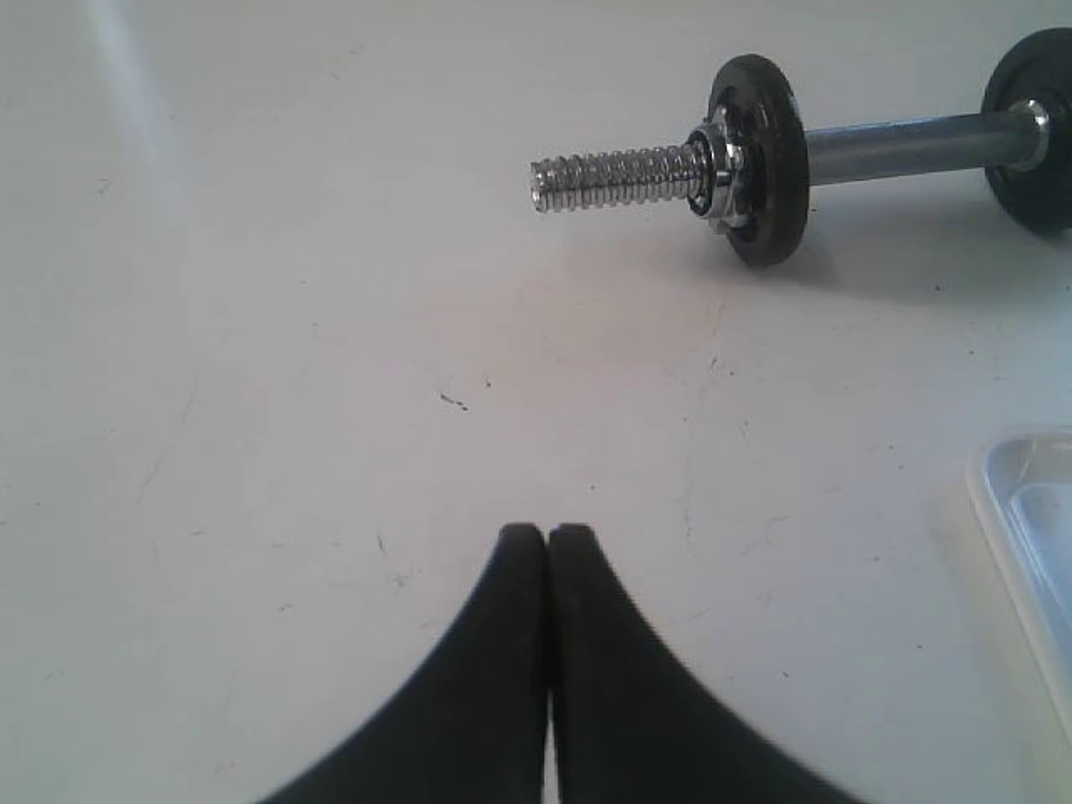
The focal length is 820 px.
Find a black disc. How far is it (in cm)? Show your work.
Pixel: (754, 91)
Opposite edges: (743, 55), (780, 260)
Size in pixels = √((780 - 743)² + (260 - 55)²) = 208 px
Real size ≈ 9.0 cm
Depth = focal length × real size / size in pixels = 820 × 9.0 / 208 = 35.5 cm
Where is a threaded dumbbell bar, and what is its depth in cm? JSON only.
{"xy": [746, 168], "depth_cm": 35.5}
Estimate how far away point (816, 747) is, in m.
0.235
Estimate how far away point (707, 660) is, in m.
0.253
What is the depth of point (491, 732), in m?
0.068
